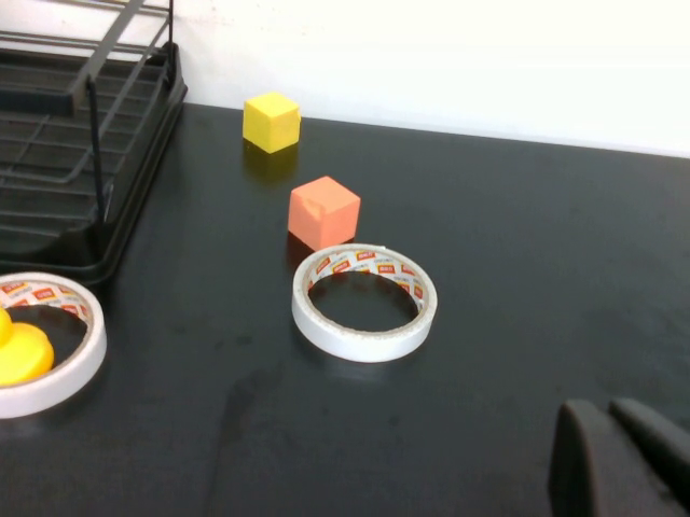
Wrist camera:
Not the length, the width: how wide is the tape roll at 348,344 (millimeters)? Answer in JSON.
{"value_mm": 104}
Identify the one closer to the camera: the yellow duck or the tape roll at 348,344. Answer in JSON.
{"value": "yellow duck"}
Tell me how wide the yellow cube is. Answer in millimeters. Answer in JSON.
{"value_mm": 51}
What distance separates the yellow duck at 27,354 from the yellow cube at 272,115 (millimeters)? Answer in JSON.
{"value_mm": 317}
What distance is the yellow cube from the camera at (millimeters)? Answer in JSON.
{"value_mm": 595}
